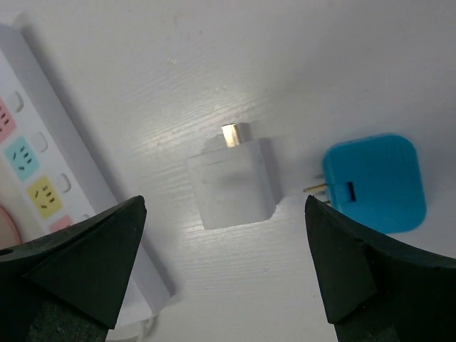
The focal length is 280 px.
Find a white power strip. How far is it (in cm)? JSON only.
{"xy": [62, 187], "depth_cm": 24.9}
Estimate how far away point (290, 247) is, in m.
0.223
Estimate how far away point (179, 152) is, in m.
0.238
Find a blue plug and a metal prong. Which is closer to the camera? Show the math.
Blue plug: pixel (372, 177), depth ~ 17.9 cm
Metal prong: pixel (230, 130), depth ~ 20.1 cm
Depths: 17.9 < 20.1
Answer: blue plug
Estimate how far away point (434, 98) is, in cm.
17.3
